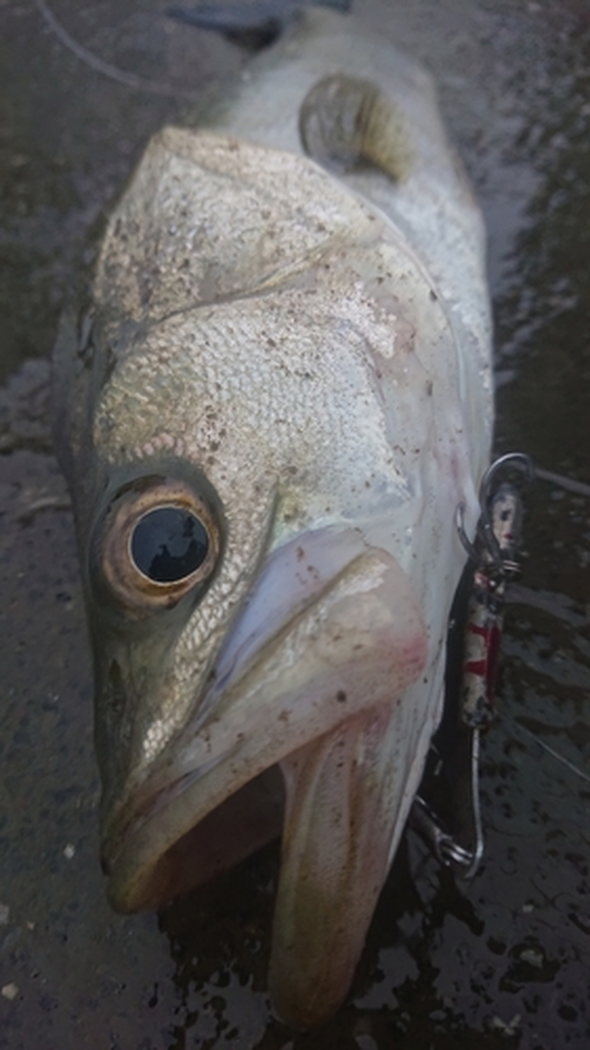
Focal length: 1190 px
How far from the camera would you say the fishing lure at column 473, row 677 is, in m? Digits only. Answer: 0.241
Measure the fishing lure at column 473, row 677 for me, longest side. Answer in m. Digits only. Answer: 0.085
